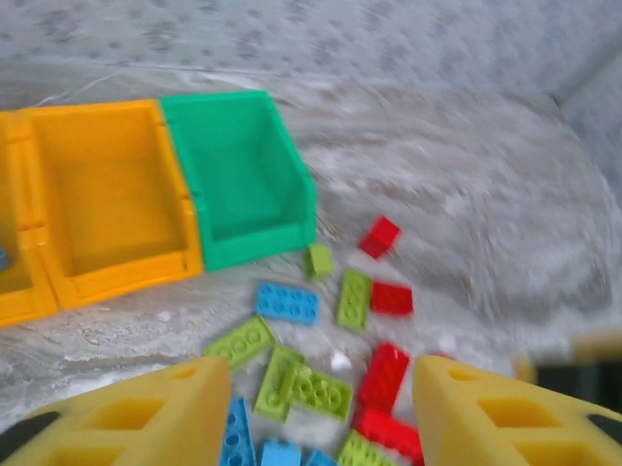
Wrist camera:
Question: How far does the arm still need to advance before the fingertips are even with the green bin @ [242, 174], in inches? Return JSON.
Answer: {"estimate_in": 14.9}

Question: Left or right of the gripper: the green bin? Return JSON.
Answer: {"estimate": "left"}

